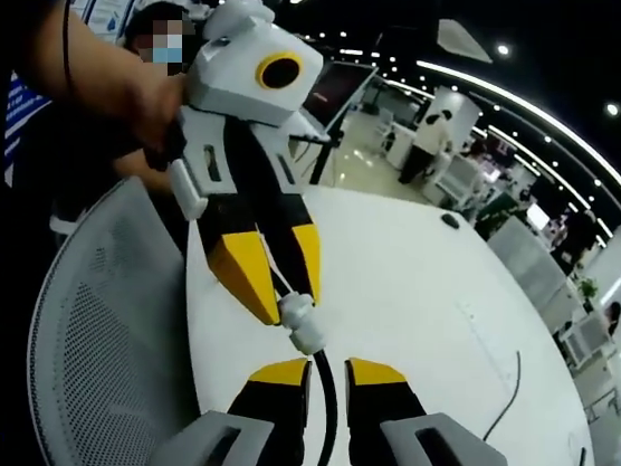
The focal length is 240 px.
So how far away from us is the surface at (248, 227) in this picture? 4.4in
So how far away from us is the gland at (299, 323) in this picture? 4.3in
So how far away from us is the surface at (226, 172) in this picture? 4.6in
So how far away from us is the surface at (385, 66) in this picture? 187.8in
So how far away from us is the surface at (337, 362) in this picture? 11.8in
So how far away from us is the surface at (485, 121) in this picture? 173.4in
